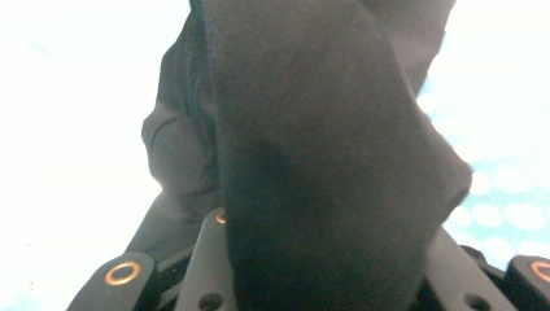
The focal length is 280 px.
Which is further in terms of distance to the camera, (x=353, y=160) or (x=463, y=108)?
(x=463, y=108)

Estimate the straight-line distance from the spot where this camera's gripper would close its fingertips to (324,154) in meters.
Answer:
0.05

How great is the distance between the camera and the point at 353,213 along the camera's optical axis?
0.204 ft

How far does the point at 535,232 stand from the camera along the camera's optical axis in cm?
17.6

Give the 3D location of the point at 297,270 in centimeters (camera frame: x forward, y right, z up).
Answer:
(6.3, 0.5, -2.6)

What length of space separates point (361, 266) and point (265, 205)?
2.5 cm

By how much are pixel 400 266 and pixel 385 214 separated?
12mm

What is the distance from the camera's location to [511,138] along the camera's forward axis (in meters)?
0.19

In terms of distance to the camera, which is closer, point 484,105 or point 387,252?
point 387,252

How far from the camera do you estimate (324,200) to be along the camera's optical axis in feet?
0.20

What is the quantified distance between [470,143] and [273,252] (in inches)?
6.92

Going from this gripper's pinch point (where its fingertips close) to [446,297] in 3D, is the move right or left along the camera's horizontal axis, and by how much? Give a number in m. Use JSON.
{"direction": "right", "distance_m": 0.025}

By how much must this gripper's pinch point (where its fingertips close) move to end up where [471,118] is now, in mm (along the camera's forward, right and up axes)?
(71, 120, 32)

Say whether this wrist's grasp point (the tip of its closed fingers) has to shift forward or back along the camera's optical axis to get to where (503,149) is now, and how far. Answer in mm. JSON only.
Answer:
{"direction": "forward", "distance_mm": 70}

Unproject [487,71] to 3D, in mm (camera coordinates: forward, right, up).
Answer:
(193, 147, 58)

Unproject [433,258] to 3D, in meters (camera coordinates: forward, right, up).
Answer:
(0.065, 0.037, -0.024)

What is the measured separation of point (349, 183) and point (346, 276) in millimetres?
20

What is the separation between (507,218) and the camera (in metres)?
0.17

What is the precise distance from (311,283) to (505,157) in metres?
0.19

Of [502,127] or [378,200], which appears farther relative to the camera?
[502,127]

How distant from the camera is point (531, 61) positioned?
200 millimetres

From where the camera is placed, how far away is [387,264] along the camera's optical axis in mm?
61

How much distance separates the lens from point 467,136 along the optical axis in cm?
18.2

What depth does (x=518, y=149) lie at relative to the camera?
0.18 m
